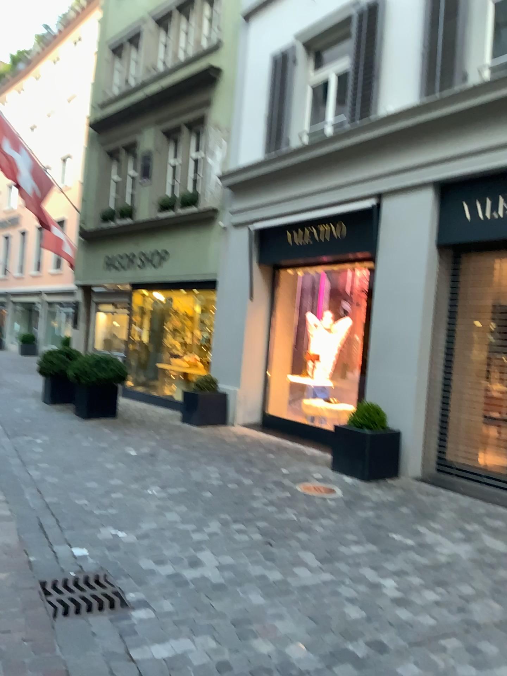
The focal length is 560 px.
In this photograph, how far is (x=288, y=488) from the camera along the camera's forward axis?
4.92 metres

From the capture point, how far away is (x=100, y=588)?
2.90 meters

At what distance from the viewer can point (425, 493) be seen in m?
4.95

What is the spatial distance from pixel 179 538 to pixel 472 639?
1.82 meters

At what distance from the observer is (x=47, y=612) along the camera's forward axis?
2.62 meters

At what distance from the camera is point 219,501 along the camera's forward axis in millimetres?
4449

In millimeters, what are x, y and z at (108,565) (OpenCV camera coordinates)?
(-819, 1331, 3193)

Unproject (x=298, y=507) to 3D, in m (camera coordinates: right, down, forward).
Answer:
(0.36, 1.39, 4.45)

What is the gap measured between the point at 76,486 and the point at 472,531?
10.3 ft

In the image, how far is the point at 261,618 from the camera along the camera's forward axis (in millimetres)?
2688

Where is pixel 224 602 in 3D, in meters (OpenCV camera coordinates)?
(-0.14, 1.37, 2.83)

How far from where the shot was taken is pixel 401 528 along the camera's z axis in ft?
13.5

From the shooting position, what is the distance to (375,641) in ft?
8.32

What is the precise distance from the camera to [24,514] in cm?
394
